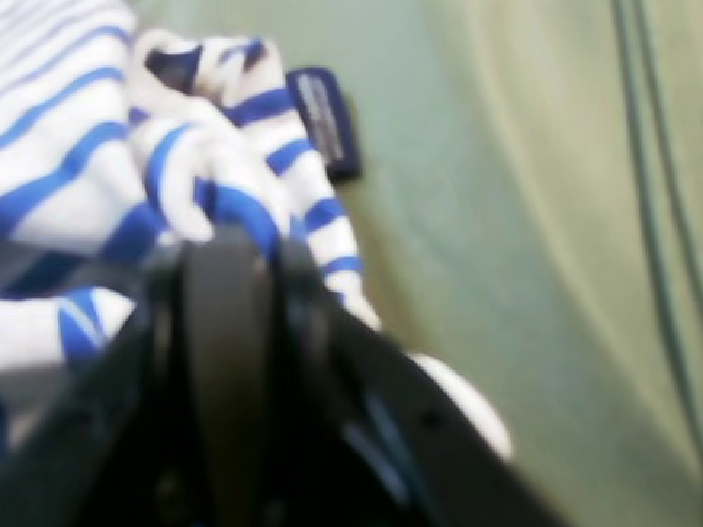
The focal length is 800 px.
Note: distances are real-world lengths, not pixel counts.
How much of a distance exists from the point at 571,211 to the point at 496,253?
0.067 ft

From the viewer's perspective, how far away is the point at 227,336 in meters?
0.10

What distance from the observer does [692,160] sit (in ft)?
0.64

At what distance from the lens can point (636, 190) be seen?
0.632ft

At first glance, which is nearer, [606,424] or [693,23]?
[606,424]

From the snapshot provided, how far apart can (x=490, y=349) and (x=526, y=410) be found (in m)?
0.02

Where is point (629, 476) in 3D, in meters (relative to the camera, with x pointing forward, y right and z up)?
(0.152, 0.052, -0.040)

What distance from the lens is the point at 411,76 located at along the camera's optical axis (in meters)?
0.22

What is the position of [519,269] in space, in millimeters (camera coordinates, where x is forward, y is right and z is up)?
(182, 36, -2)

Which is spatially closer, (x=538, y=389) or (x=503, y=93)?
(x=538, y=389)

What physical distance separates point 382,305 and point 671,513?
0.07 meters

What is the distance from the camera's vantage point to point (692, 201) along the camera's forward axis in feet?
0.62

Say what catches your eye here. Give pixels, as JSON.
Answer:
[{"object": "small dark tag", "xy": [324, 119]}]

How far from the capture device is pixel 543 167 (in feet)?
0.65

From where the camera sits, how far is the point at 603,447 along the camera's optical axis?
0.16 m

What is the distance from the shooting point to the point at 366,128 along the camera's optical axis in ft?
0.70

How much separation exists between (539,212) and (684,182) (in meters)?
0.03
